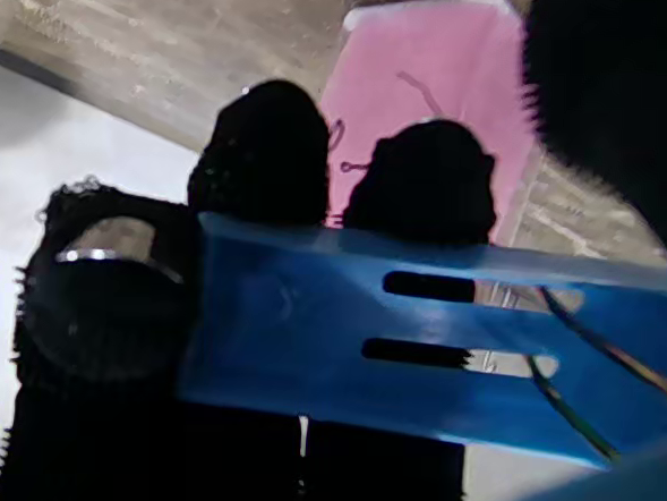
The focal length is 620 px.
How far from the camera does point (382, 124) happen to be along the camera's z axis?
7.97 inches

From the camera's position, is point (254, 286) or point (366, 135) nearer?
point (254, 286)

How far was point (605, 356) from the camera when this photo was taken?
0.10 m

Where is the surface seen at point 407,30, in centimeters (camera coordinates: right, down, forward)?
(2.2, -7.1, 20.6)

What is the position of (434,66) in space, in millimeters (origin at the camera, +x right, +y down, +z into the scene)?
(29, -56, 196)

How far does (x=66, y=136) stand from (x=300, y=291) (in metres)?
0.56

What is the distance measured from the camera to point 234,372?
0.308ft

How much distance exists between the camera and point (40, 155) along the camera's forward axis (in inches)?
22.32

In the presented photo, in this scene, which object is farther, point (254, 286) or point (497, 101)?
point (497, 101)

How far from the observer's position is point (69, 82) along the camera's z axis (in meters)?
0.51

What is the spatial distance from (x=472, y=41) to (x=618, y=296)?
117mm

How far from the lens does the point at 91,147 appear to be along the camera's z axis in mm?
594

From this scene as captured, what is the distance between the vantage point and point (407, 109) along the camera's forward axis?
0.20 m

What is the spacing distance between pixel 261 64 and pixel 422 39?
13.6cm

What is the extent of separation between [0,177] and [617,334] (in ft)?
1.91

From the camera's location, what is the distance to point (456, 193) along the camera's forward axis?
10.4 centimetres

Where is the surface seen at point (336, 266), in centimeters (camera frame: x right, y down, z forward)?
(0.0, 0.2, 9.4)

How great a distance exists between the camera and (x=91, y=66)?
0.44 m

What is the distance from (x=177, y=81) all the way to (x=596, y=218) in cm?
26.7
